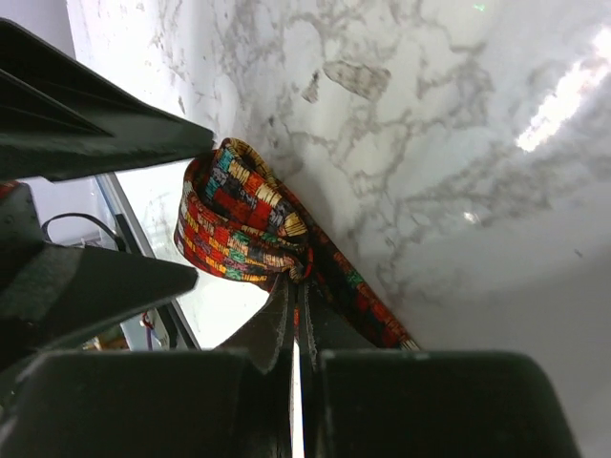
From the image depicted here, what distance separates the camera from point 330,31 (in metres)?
0.111

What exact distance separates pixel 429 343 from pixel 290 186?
3.04 inches

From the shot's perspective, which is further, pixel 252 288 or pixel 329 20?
pixel 252 288

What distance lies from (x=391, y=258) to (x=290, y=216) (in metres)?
0.036

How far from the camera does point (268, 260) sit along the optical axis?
0.424 feet

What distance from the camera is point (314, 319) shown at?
0.096 metres

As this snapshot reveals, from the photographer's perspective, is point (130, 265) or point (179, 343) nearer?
point (130, 265)

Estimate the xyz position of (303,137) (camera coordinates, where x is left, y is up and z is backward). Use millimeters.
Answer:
(0, 33, -135)

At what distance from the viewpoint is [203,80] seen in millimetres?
189

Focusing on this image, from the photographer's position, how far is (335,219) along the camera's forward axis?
13.3 centimetres

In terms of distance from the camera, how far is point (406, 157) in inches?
3.97

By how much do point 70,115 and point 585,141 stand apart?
138 mm

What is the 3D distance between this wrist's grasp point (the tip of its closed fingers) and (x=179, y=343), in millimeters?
301

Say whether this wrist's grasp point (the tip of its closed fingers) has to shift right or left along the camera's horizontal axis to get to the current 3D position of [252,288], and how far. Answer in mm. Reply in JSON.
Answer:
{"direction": "left", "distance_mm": 27}

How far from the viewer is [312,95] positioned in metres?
0.125

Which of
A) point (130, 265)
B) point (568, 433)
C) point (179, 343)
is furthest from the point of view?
point (179, 343)

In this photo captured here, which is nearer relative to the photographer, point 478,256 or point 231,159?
point 478,256

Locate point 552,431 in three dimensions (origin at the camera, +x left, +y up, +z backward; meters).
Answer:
(-0.020, -0.016, -0.030)

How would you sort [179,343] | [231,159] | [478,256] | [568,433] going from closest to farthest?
[568,433]
[478,256]
[231,159]
[179,343]

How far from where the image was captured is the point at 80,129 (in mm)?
121

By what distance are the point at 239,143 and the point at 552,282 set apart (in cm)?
10.7

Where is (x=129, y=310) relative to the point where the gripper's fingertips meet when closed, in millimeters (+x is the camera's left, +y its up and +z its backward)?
(80, -17, -25)

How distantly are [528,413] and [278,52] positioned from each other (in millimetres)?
133

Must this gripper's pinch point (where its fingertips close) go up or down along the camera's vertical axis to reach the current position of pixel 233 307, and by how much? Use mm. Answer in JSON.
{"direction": "down", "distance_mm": 30}

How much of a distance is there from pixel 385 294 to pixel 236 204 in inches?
2.37

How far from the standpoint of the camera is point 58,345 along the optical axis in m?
0.157

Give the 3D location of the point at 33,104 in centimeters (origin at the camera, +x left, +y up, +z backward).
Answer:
(8.5, 3.9, -11.6)
